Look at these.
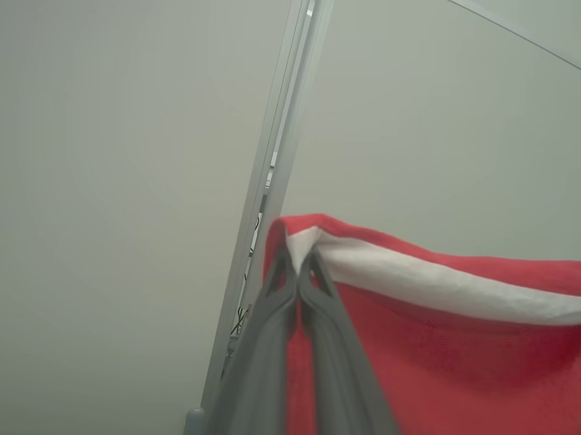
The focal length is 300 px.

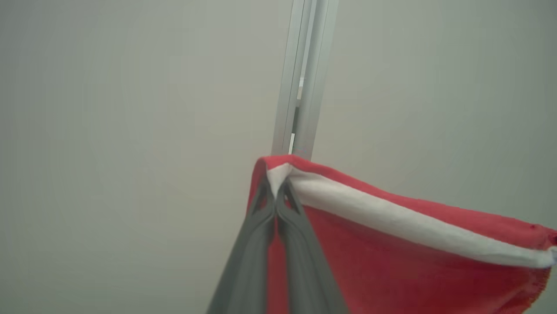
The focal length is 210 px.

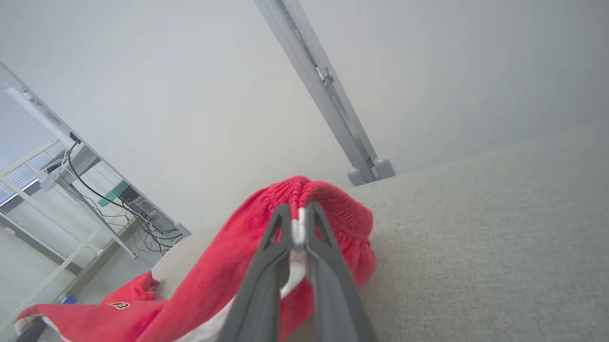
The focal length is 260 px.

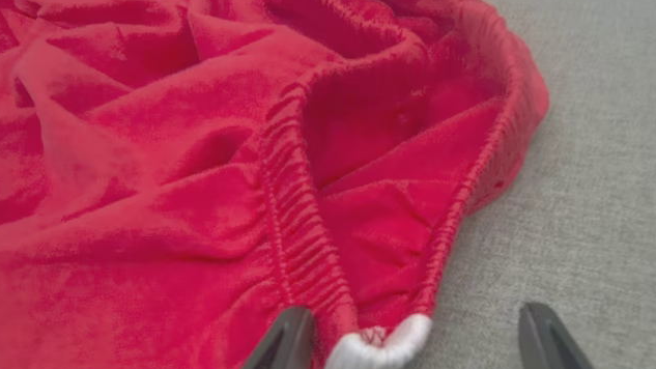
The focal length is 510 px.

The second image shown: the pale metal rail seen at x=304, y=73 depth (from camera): 0.345 m
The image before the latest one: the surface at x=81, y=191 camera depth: 1.295 m
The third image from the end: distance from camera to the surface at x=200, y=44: 0.300 m
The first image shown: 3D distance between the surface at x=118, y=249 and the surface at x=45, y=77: 0.296 m
